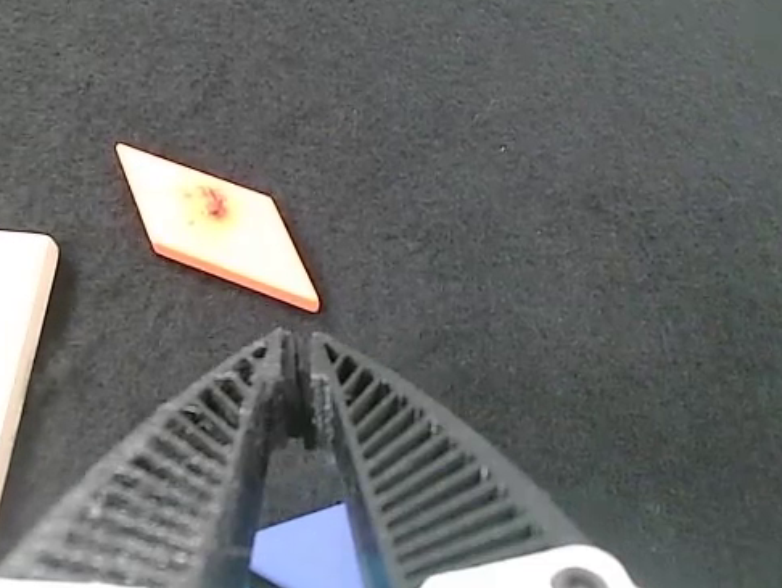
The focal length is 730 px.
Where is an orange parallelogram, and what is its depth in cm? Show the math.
Position in the image: (216, 226)
Edges: (201, 271), (234, 184)
Size in pixels = √((234 - 201)² + (271 - 184)²) = 93 px
Physical size ≈ 2.6 cm
Depth = focal length × physical size / size in pixels = 730 × 2.6 / 93 = 20.4 cm
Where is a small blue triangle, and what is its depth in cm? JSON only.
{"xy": [312, 559], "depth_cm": 16.0}
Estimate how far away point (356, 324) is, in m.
0.198
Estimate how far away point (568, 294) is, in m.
0.208
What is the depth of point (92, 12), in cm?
24.6
